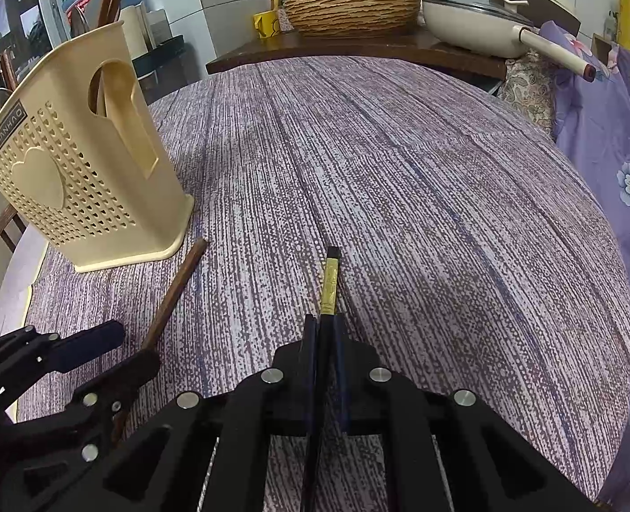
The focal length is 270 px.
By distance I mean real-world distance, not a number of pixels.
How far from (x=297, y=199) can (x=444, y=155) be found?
125 mm

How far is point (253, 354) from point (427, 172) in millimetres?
169

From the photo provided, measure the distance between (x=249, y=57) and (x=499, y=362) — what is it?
2.585ft

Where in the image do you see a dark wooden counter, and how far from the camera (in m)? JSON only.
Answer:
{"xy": [368, 51], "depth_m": 0.473}

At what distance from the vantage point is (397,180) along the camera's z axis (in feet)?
0.60

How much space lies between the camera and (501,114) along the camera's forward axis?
0.23 metres

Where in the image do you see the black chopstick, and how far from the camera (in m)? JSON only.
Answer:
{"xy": [331, 284], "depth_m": 0.139}

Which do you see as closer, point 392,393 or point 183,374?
point 392,393

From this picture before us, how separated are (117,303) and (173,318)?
0.06 meters

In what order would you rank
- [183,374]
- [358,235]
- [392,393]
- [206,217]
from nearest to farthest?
[392,393]
[183,374]
[358,235]
[206,217]

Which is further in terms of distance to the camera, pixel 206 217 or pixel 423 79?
pixel 423 79

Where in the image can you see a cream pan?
(479, 23)

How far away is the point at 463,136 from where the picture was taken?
206 millimetres

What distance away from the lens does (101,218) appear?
0.449 ft

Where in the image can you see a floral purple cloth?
(624,150)

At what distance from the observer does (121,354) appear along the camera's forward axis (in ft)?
0.44

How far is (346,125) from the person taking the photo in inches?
9.34

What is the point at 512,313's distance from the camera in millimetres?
116

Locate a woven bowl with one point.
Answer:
(351, 11)

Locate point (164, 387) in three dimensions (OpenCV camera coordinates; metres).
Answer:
(-0.082, 0.071, 0.120)

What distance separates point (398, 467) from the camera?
0.04m

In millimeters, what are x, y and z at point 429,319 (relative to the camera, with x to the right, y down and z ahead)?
(56, 31, 124)
